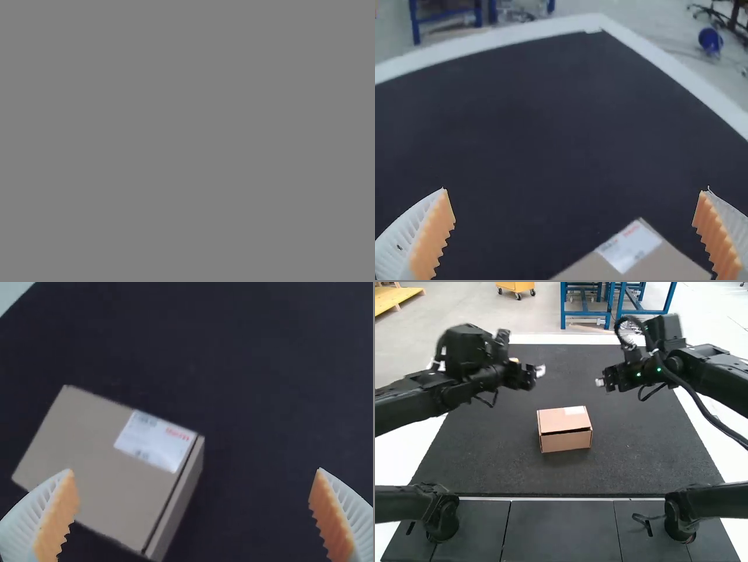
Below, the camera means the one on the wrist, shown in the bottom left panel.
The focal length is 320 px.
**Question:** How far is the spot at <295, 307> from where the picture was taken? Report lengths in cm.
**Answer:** 53.2 cm.

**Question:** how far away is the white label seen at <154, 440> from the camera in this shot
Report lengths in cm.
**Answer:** 31.7 cm.

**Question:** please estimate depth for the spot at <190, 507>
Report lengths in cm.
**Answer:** 38.1 cm.

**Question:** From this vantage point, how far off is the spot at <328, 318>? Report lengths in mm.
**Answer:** 521 mm.

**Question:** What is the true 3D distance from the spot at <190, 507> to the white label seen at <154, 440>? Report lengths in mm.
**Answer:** 111 mm.

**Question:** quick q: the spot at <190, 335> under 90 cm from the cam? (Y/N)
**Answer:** Y.

